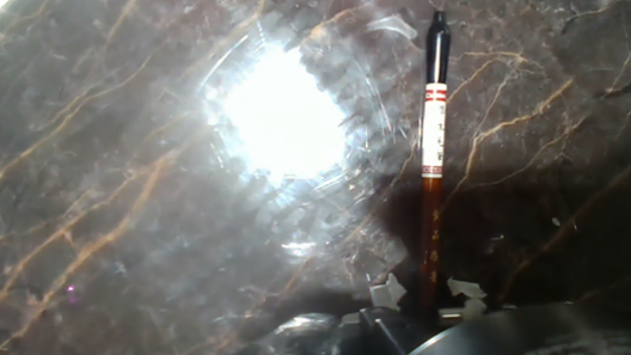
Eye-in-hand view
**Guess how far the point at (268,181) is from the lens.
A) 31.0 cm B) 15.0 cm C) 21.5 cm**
C) 21.5 cm

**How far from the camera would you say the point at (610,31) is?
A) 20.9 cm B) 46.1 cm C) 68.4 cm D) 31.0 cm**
A) 20.9 cm

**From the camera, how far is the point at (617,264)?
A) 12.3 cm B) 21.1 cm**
B) 21.1 cm

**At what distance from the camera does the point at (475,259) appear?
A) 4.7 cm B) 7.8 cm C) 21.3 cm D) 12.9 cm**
C) 21.3 cm

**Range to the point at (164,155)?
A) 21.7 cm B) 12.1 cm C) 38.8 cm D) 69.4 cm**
A) 21.7 cm

